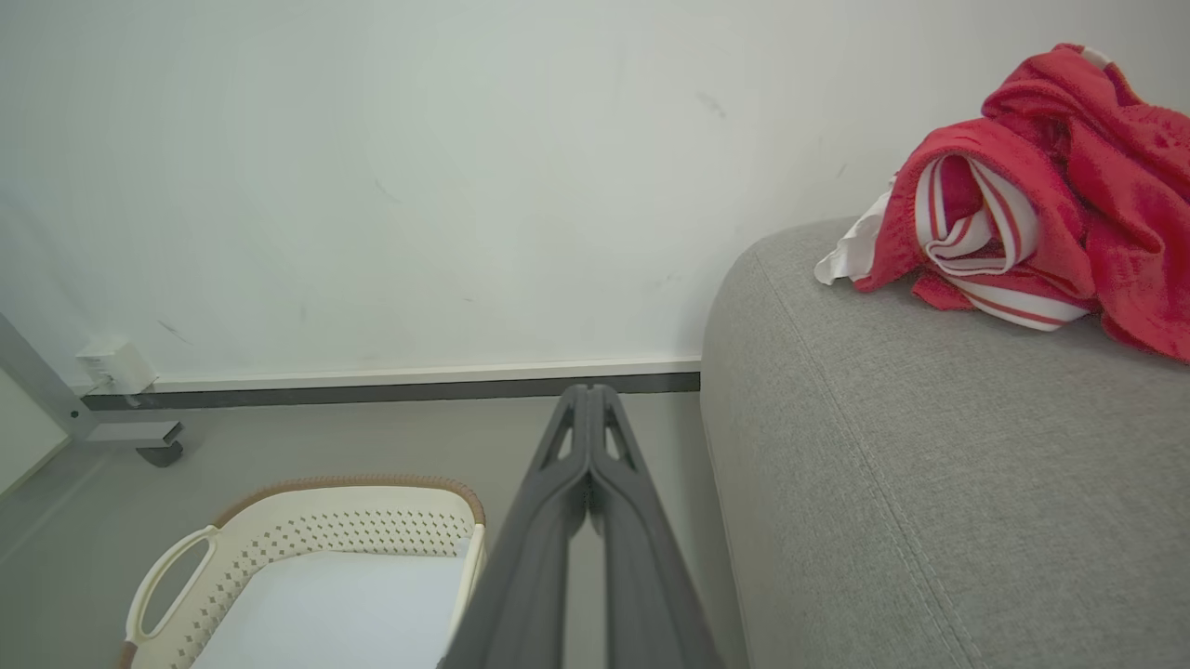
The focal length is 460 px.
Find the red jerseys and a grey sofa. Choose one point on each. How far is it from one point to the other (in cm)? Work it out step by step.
Red jerseys: at (1013, 194), depth: about 23.3 cm
Grey sofa: at (930, 447), depth: about 22.7 cm
Gap in the image plane: about 14.4 cm
Depth gap = 23.3 - 22.7 = 0.6 cm
Distance = sqrt(gap in the image plane^2 + depth gap^2) = sqrt(14.4^2 + 0.6^2) = 14.4 cm
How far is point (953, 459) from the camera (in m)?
0.217
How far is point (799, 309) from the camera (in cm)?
35.2
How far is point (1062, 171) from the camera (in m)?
0.234
